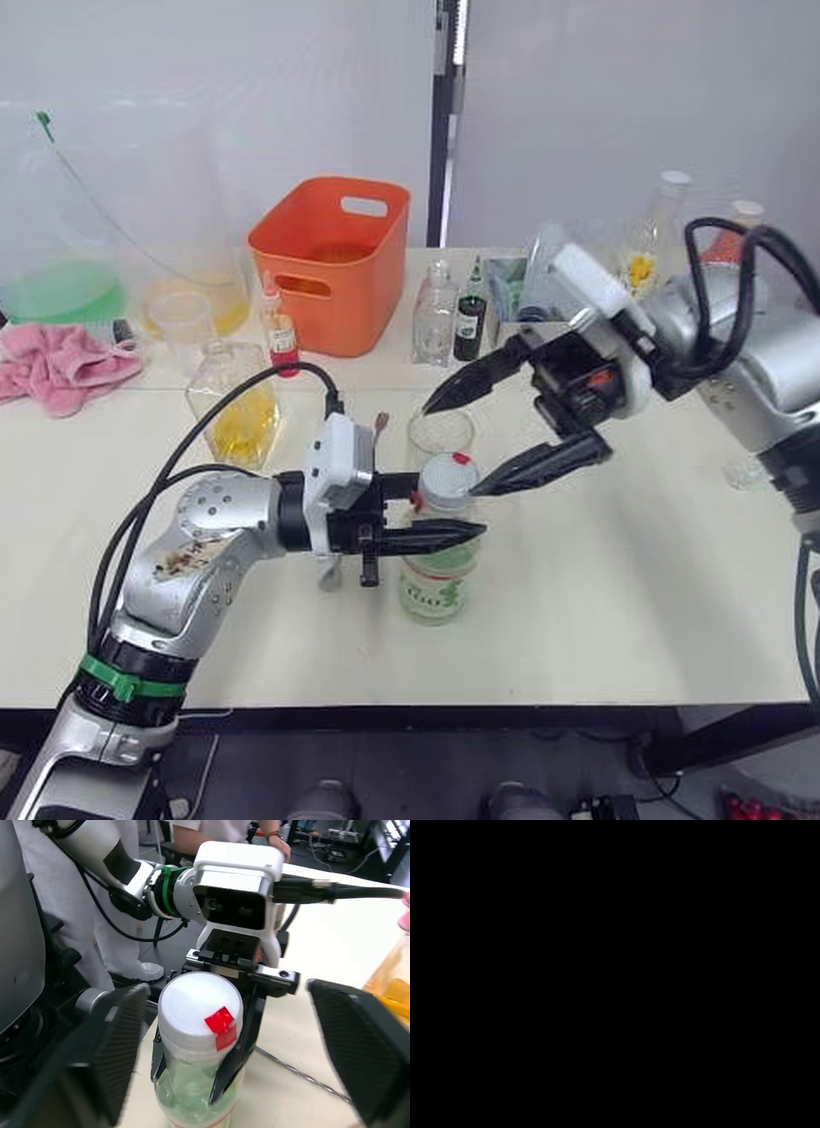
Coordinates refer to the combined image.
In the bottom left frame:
- camera proximity the point at 197,1092 vs the point at 324,1003: The point at 324,1003.
- depth to the cap seen at 199,1006: 0.109 metres.
- spatial distance the cap seen at 199,1006 to the point at 280,1109: 0.202 metres.
- the point at 33,1044 depth from viewpoint: 0.350 metres.
